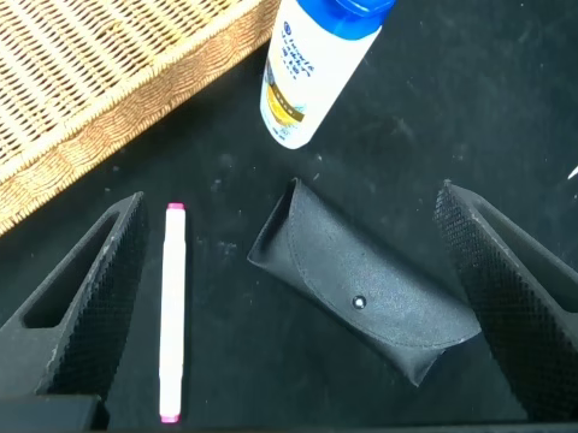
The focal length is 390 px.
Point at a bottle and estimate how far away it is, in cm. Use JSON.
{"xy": [325, 29], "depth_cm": 18.0}
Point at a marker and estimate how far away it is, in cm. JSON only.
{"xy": [174, 260], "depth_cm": 28.5}
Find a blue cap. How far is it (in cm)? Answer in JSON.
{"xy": [349, 18], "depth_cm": 17.0}
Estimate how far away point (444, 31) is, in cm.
36.5
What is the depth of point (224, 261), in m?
0.30
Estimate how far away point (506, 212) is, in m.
0.33
